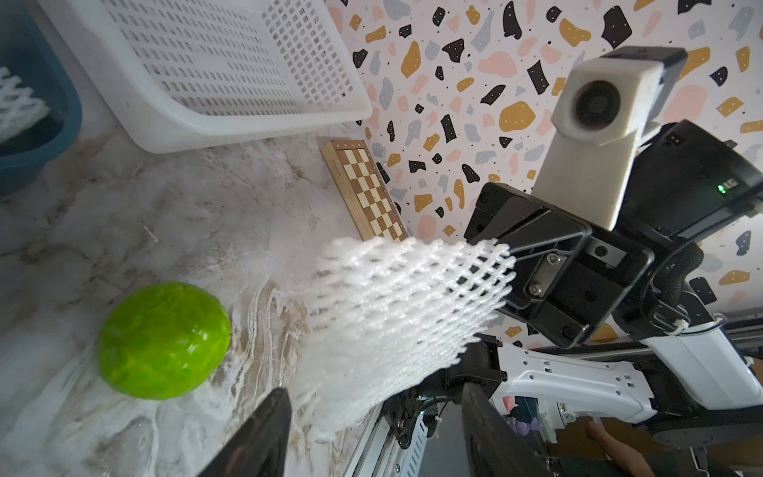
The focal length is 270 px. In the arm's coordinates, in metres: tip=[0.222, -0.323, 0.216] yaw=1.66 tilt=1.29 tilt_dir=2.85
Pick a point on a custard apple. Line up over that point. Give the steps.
Custard apple: at (163, 340)
Spot straight below the gripper: (163, 430)
Offset right in the image ≈ -0.038 m
Offset up in the image ≈ 0.039 m
Image right, in the arm's axes = (cos(yaw), sin(yaw)) = (cos(1.66), sin(1.66)) = (-0.089, 0.996)
Image up, in the arm's axes = (-sin(yaw), cos(yaw)) = (-0.996, -0.089)
Move = offset right × image right + offset up × image up = -0.038 × (-0.089, 0.996) + 0.039 × (-0.996, -0.089) = (-0.035, -0.041) m
Goal = tip + move = (0.222, -0.323) + (-0.035, -0.041) = (0.187, -0.364) m
Length of the move = √((-0.035)² + (-0.041)²) = 0.054 m
Lined up before moving (within 0.02 m)? 0.054 ≥ 0.02, so no
